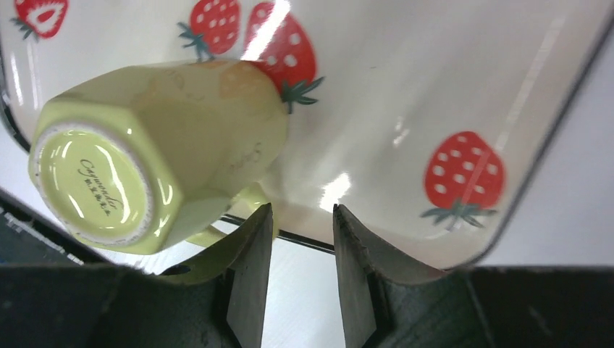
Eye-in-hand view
gripper axis vs the handle: inside 1 inch? Answer yes or no.
=> no
Please say distance from gripper finger tip until the strawberry tray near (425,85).
=> about 4 inches
